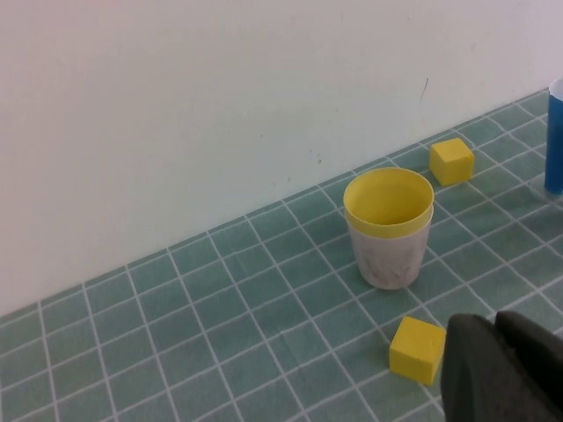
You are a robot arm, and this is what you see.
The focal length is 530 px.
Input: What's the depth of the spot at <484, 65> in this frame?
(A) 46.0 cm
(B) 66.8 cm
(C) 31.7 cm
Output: B
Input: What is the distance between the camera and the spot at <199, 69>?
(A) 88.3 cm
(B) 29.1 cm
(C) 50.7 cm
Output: C
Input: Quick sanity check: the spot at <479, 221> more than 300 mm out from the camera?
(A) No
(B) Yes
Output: B
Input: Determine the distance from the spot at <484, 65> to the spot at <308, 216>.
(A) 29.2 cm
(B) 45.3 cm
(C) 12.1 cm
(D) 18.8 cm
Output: A
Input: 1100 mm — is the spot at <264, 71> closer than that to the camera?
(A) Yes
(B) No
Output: A
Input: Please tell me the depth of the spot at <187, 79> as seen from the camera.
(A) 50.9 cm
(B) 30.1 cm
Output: A
